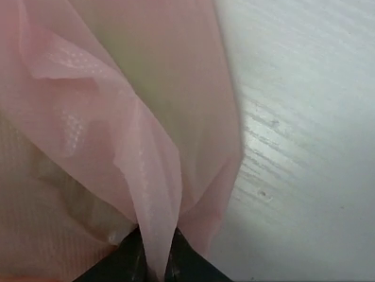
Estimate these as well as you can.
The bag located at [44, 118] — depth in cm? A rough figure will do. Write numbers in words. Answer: fourteen centimetres
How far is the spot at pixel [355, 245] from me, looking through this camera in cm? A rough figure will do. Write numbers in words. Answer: thirteen centimetres
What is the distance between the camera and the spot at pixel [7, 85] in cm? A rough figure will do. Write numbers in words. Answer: fourteen centimetres
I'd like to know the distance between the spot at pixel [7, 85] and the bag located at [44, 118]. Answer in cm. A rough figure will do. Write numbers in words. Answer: two centimetres
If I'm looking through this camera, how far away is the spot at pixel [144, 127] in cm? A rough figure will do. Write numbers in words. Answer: thirteen centimetres
